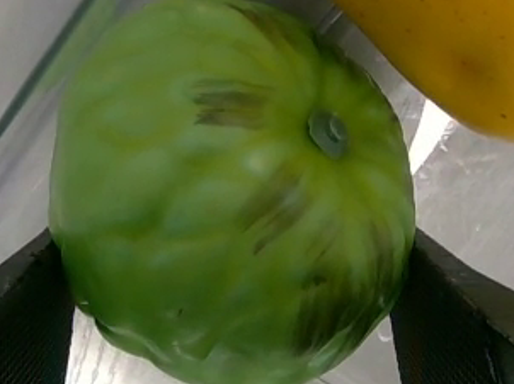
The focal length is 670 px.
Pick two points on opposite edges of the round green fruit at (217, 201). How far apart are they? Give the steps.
True span ≈ 6.5 cm
Edge pixels: (50, 201), (414, 201)
Apparent span = 414 − 50 = 364 px
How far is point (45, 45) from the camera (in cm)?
15.8
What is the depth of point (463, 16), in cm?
9.5
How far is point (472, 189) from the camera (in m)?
0.176
